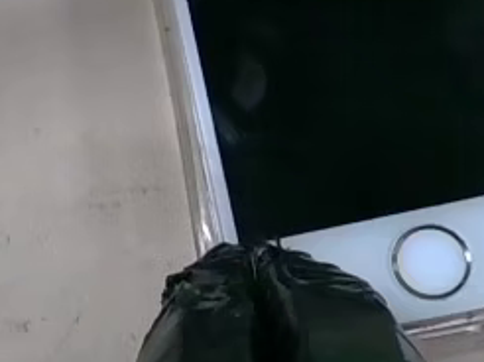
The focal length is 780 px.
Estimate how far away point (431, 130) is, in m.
0.11
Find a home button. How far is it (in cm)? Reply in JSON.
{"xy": [431, 262], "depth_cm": 10.5}
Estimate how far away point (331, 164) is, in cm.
11.3
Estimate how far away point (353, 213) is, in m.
0.11
